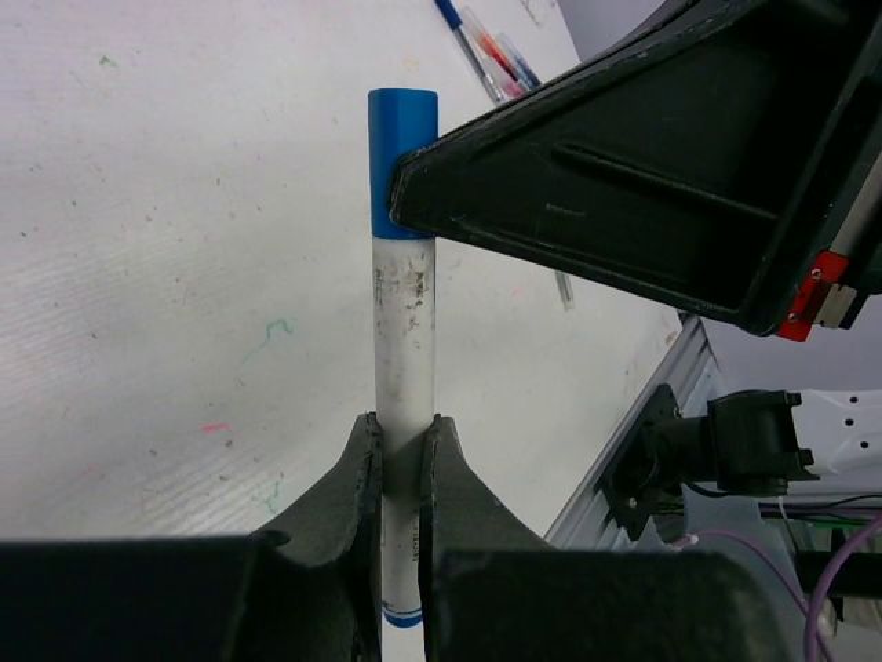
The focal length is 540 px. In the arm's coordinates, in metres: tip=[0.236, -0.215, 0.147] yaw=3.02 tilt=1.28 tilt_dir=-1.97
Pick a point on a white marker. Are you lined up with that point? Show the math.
White marker: pixel (403, 116)
Going straight down, the gripper lands at: (213, 461)
Offset right in the picture ≈ -0.042 m (measured in the arm's xy plane; from this camera angle, the point appears right of the landing spot)
Offset up in the picture ≈ 0.052 m
Picture right, in the arm's axes = (cos(yaw), sin(yaw)) = (cos(3.02), sin(3.02)) = (-0.993, 0.121)
Picture up, in the arm's axes = (-sin(yaw), cos(yaw)) = (-0.121, -0.993)
Move = offset right * picture right + offset up * picture up = -0.042 * (-0.993, 0.121) + 0.052 * (-0.121, -0.993) = (0.035, -0.057) m
Target = tip + move = (0.236, -0.215) + (0.035, -0.057) = (0.271, -0.272) m
Distance to move = sqrt(0.035^2 + (-0.057)^2) = 0.067 m
Lined up (within 0.02 m)? 0.067 >= 0.02, so no
